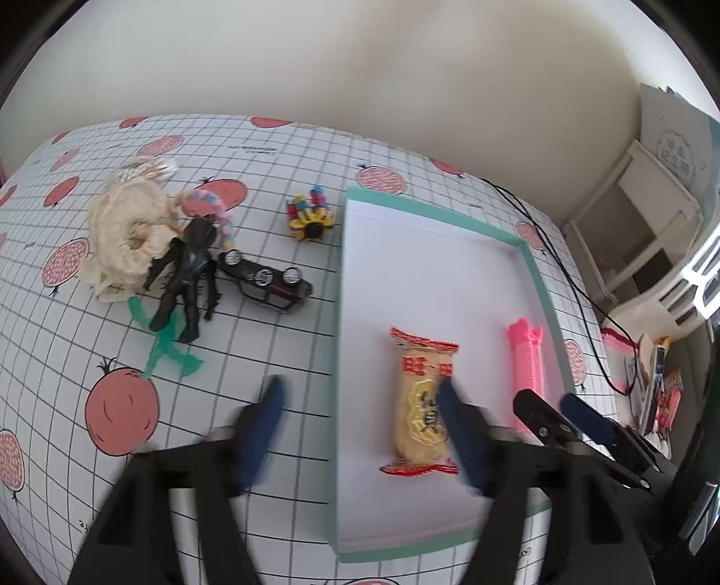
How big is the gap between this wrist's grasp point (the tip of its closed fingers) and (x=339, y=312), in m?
0.061

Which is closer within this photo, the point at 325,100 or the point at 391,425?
the point at 391,425

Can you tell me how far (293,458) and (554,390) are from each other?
25.4 centimetres

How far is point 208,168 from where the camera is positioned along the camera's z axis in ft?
0.844

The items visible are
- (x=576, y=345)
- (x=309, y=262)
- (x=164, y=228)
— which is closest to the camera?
(x=164, y=228)

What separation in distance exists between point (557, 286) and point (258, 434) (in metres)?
0.416

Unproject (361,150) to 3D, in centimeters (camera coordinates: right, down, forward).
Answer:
(0.4, -22.9, 34.8)

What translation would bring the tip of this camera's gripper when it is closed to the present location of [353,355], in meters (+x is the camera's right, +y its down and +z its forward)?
(-0.003, -0.003, 0.062)

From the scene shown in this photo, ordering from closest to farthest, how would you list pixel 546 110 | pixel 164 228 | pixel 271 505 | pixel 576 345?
pixel 271 505 < pixel 164 228 < pixel 576 345 < pixel 546 110

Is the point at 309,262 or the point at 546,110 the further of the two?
the point at 546,110

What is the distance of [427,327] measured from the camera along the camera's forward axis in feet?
0.724

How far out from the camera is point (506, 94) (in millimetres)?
311

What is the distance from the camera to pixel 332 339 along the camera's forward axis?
0.198 metres

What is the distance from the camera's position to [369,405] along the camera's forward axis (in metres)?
0.178

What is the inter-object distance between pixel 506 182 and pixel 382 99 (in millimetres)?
289

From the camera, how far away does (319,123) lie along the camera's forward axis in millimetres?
406

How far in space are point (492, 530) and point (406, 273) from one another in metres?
0.218

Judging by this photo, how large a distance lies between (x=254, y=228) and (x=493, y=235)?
262 millimetres

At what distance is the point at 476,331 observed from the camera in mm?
234

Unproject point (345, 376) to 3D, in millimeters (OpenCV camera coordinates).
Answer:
(-9, 44, 184)

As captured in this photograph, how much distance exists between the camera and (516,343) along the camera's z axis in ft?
0.757

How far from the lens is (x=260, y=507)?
0.129 m

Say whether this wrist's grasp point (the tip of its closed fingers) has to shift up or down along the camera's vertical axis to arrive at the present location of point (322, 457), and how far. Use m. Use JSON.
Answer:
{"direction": "down", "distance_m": 0.058}

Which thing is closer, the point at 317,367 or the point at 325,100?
the point at 317,367

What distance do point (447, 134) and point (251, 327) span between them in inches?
17.89

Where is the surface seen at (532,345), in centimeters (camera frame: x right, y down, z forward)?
(16.0, 3.2, 21.8)

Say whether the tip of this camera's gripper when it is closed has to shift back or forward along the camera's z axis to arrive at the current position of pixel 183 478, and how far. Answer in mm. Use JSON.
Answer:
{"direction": "back", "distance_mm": 76}
